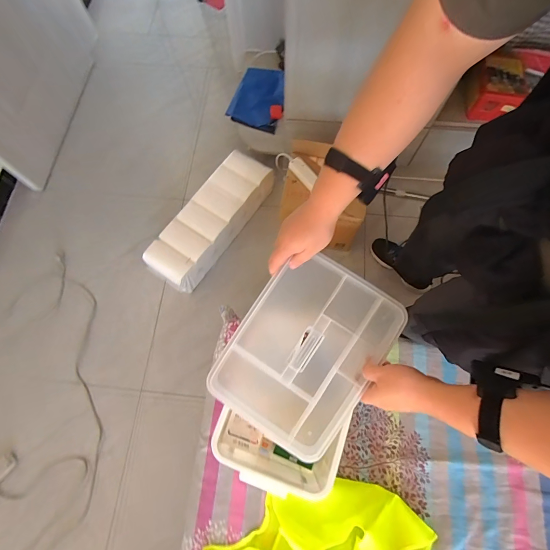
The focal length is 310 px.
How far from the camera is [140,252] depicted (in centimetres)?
126.5

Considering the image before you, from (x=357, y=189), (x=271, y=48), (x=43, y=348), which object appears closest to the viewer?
(x=357, y=189)

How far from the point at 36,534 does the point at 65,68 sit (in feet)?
5.681

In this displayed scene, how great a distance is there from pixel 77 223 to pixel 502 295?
58.76 inches

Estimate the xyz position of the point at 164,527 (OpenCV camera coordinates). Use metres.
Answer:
(-0.346, 0.786, 0.960)

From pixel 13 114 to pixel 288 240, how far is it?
1.508m

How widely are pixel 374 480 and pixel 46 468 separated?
1068 mm

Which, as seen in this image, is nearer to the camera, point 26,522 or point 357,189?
point 357,189

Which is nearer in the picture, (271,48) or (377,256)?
(377,256)

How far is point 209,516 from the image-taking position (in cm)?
65.8

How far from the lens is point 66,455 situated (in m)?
1.048

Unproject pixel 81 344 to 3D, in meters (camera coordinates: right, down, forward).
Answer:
(-0.726, 0.262, 1.152)

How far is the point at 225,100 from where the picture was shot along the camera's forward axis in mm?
1515

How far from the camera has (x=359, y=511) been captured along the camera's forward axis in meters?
0.633

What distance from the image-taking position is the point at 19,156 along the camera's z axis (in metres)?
1.229

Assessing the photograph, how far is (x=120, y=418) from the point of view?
41.92 inches

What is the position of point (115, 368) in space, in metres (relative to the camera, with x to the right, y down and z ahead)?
(-0.589, 0.345, 1.133)

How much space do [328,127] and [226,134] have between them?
22.40 inches

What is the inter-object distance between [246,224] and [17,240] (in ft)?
3.107

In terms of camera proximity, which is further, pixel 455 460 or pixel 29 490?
pixel 29 490

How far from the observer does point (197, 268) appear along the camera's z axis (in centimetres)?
116.2

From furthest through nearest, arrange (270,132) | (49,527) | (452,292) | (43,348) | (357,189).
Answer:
(270,132) > (43,348) > (49,527) > (452,292) > (357,189)

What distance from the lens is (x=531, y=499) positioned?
0.660 metres
